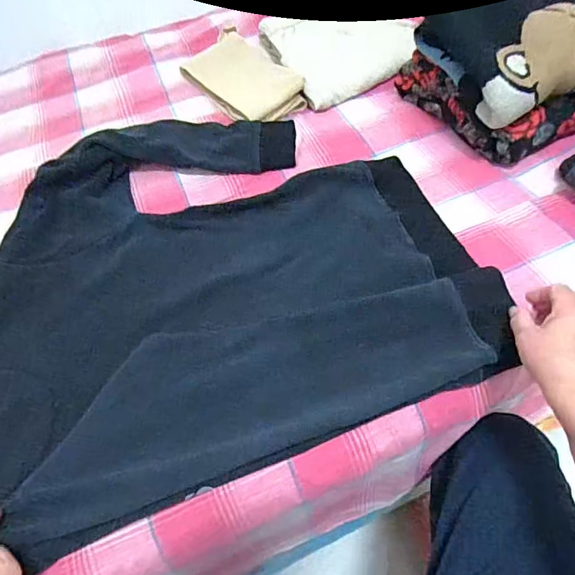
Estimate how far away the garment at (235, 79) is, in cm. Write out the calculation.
Edges: (205, 49), (290, 113)
Real size ≈ 18.9 cm
Apparent size = √((290 − 205)² + (113 − 49)²) = 106 px
Focal length ≈ 470 px
Distance = focal length × real size / apparent size = 470 × 18.9 / 106 = 83.8 cm
